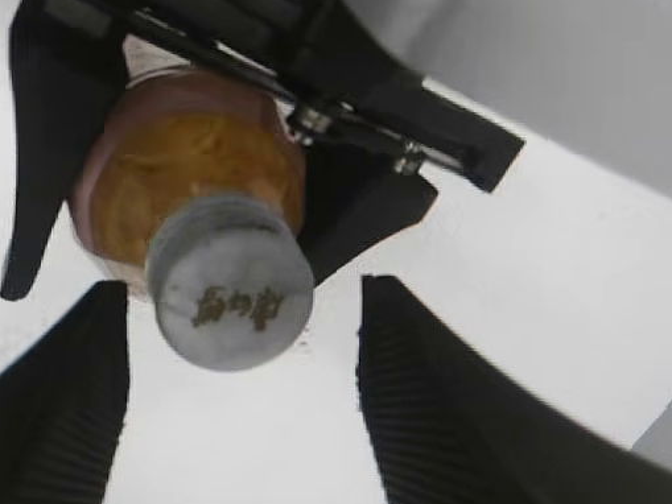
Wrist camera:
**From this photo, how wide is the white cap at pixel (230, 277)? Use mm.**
About 28 millimeters, judging by the image.

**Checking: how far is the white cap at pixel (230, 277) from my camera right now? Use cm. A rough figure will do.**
Maybe 11 centimeters.

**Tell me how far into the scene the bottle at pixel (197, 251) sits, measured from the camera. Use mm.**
Around 110 millimeters.

